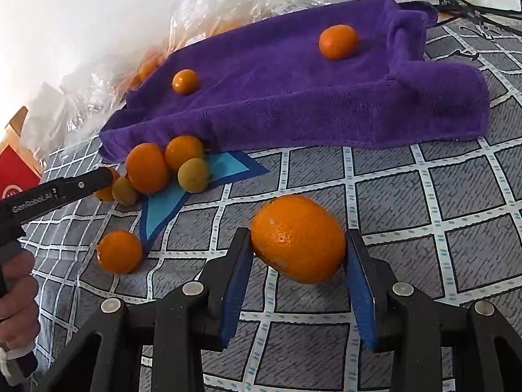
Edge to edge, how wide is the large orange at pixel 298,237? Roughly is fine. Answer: 4 cm
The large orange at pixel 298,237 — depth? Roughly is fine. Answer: 10 cm
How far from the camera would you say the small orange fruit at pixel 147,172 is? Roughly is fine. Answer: 19 cm
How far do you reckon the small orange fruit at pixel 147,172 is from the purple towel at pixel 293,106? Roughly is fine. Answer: 12 cm
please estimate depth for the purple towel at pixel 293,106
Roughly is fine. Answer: 18 cm
